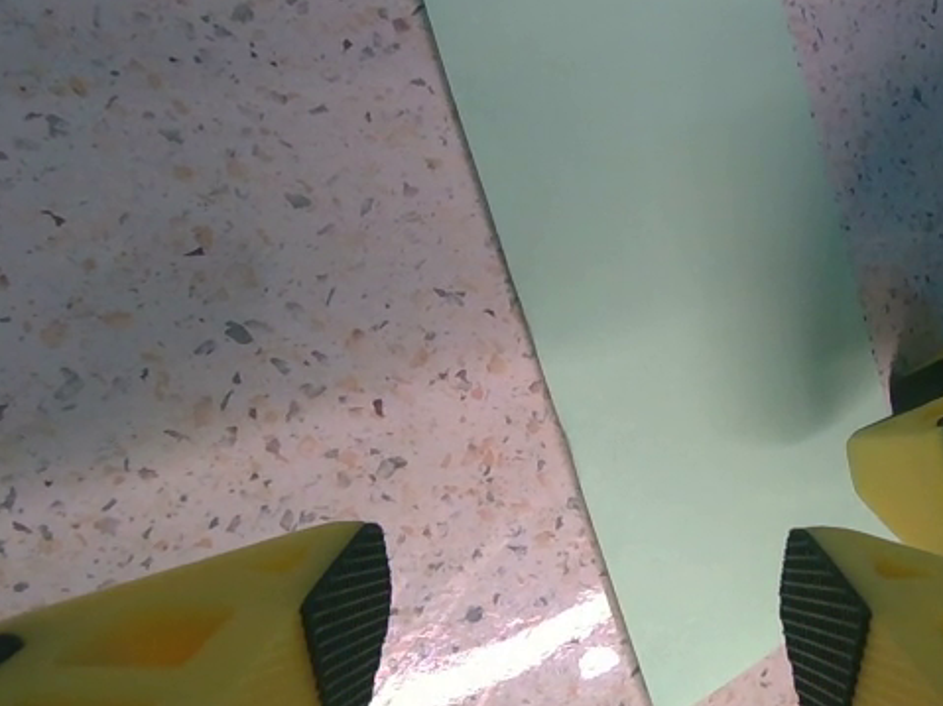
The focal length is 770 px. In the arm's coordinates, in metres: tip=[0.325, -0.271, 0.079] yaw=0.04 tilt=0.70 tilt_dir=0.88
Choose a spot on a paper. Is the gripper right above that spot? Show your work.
Paper: at (644, 262)
Going straight down, the gripper lands at: (420, 462)
Gap right in the picture ≈ 0.052 m
Gap up in the picture ≈ 0.041 m
Picture right, in the arm's axes = (cos(yaw), sin(yaw)) = (cos(0.04), sin(0.04)) = (0.999, 0.040)
Picture up, in the arm's axes = (-sin(yaw), cos(yaw)) = (-0.040, 0.999)
Move = gap right * picture right + gap up * picture up = 0.052 * (0.999, 0.040) + 0.041 * (-0.040, 0.999) = (0.050, 0.043) m
New position = tip + move = (0.325, -0.271) + (0.050, 0.043) = (0.375, -0.228) m
Length of the move = sqrt(0.050^2 + 0.043^2) = 0.066 m
Lined up (within 0.02 m)? 0.066 >= 0.02, so no
